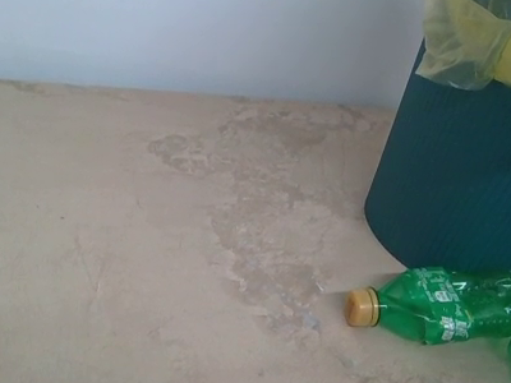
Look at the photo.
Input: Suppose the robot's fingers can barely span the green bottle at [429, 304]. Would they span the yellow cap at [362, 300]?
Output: yes
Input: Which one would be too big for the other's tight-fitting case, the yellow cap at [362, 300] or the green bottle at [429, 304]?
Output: the green bottle
